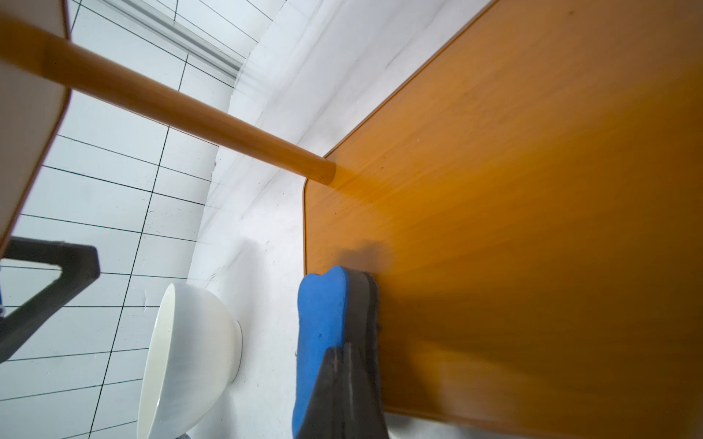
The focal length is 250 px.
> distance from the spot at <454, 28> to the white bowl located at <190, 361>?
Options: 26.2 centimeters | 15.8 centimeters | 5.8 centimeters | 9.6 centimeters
26.2 centimeters
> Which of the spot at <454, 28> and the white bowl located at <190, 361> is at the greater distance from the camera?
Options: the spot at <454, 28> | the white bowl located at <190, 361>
the white bowl located at <190, 361>
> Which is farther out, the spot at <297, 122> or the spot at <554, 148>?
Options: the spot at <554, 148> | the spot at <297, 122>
the spot at <297, 122>
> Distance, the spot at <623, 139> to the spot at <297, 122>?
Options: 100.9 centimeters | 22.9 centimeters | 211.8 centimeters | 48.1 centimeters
22.9 centimeters
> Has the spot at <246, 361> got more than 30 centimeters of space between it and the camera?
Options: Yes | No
No
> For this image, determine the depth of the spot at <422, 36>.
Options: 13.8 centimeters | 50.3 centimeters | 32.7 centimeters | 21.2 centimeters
13.8 centimeters
